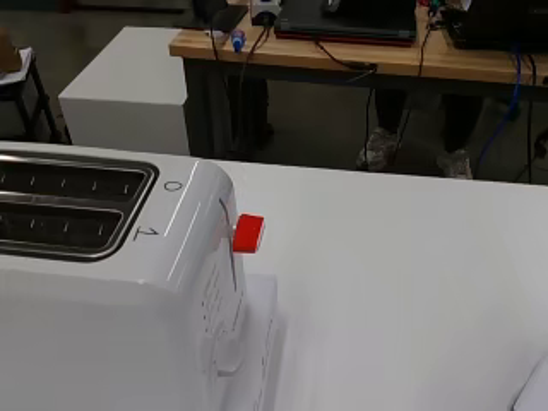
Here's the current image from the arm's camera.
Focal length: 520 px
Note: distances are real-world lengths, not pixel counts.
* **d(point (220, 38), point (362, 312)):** 77.0 cm
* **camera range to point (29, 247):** 33.9 cm
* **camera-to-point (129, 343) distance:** 33.9 cm
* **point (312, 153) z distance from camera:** 206.6 cm
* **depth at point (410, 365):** 54.3 cm
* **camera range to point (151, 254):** 33.1 cm
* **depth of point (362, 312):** 59.4 cm
